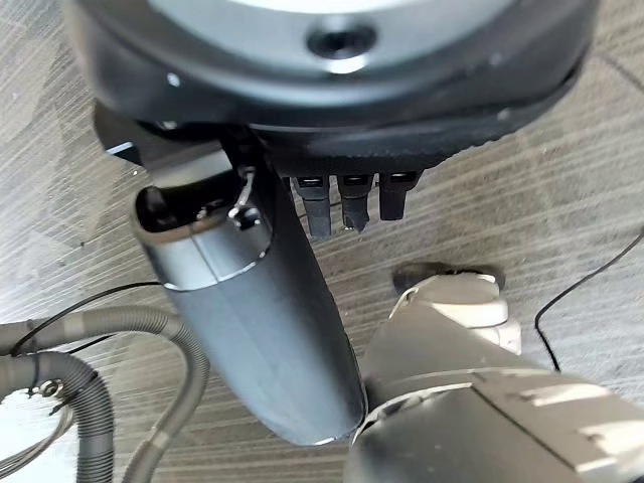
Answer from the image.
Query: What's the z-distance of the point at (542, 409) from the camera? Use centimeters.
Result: The point at (542, 409) sits about 11.4 centimeters away.
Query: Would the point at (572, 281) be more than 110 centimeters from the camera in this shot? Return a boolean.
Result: False
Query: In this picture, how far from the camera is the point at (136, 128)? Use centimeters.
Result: 6.2 centimeters from the camera.
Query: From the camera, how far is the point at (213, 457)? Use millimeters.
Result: The camera is 832 millimeters from the point at (213, 457).
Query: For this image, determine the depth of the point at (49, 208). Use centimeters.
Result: Its depth is about 98.1 centimeters.
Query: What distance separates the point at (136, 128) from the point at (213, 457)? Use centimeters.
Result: Just about 100.2 centimeters.
